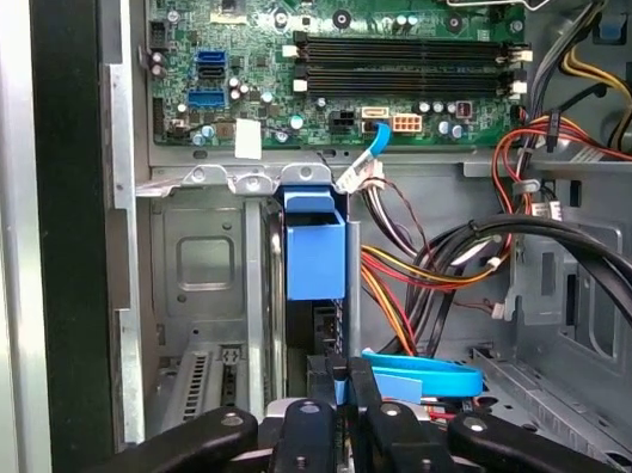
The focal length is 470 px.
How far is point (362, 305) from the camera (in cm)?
32.9
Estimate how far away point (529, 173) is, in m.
0.308
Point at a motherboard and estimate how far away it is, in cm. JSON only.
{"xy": [300, 18], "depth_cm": 30.0}
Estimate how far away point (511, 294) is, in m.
0.283
